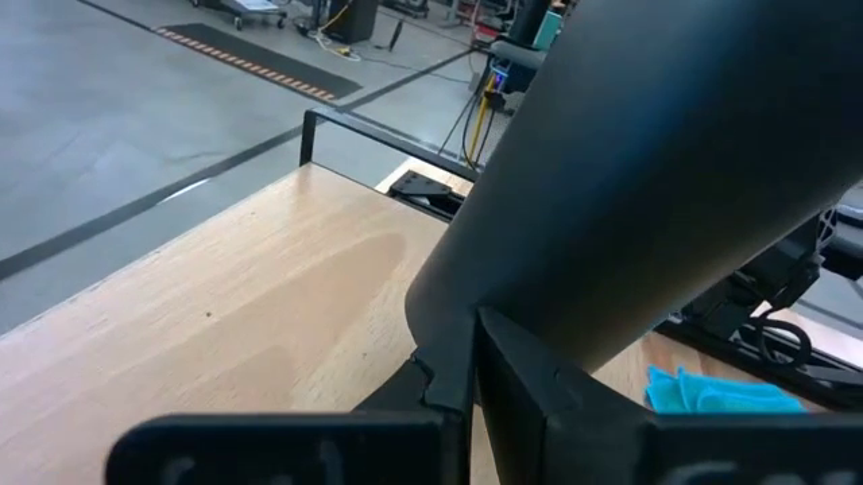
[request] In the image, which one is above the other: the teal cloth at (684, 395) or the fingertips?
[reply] the fingertips
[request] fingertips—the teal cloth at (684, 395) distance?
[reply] approximately 35.7 cm
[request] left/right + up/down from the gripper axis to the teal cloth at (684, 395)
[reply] 20.6 cm to the right / 19.5 cm down
